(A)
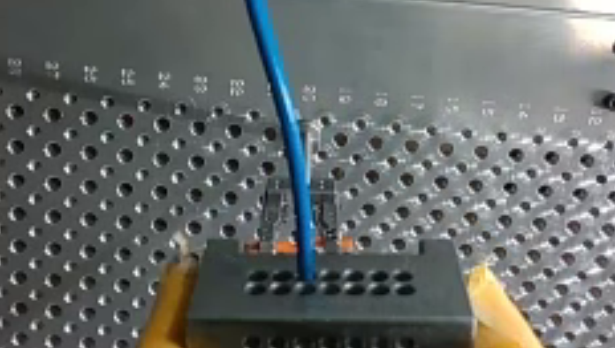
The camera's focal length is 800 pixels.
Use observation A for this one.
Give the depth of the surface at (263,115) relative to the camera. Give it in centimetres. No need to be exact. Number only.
44
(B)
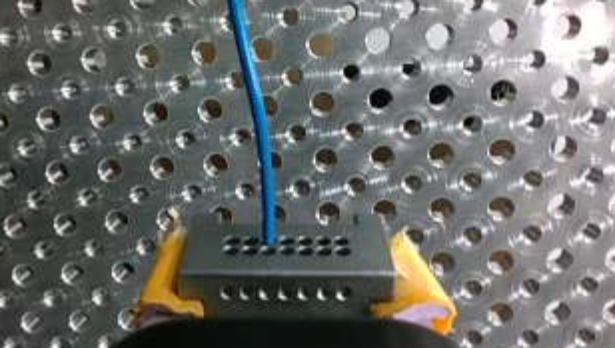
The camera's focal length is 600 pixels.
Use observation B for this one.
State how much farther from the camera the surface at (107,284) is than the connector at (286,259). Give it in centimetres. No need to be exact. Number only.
11
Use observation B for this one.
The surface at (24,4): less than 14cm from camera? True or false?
False
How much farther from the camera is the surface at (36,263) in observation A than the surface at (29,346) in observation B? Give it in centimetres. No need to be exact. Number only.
23
